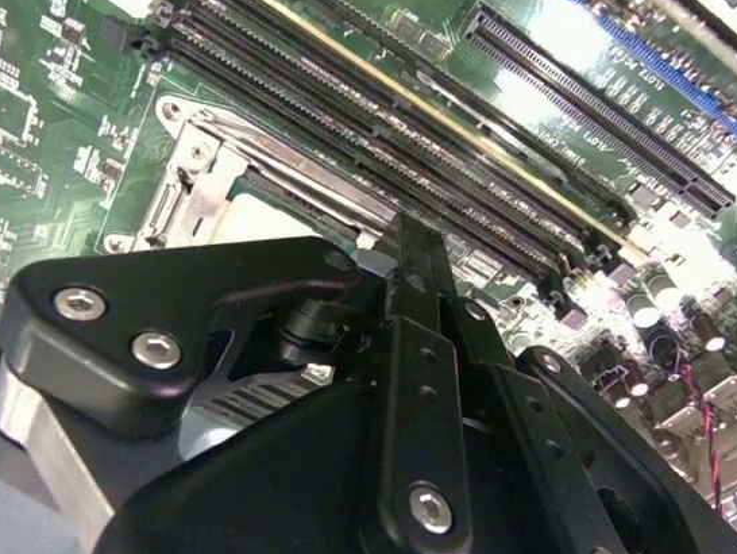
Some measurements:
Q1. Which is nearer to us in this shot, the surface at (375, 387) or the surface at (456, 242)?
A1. surface at (375, 387)

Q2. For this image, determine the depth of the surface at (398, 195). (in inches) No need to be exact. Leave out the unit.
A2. 7

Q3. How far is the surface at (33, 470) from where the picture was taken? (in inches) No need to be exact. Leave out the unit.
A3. 3

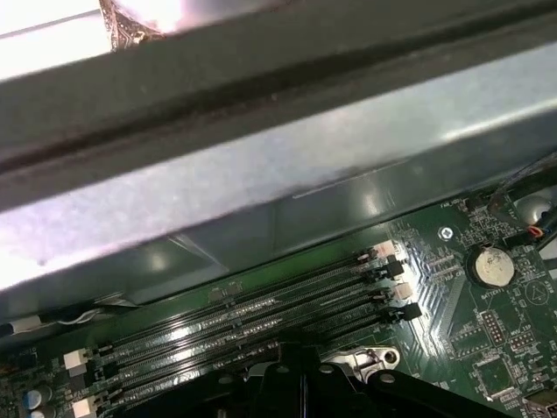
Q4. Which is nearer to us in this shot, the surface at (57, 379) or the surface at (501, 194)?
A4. surface at (57, 379)

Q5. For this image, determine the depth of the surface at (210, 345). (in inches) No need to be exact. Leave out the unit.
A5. 7

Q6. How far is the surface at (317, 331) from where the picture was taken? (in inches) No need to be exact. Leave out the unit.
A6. 7

